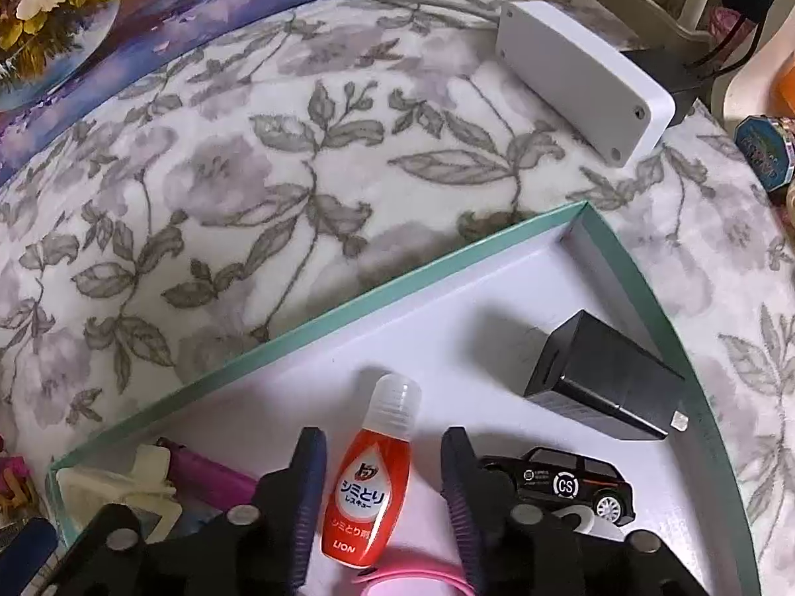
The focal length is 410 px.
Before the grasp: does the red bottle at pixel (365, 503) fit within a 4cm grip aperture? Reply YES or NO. YES
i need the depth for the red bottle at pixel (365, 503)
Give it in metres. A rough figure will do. 0.14m
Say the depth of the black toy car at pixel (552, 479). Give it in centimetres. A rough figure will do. 12cm
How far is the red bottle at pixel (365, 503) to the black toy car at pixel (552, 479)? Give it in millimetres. 67mm
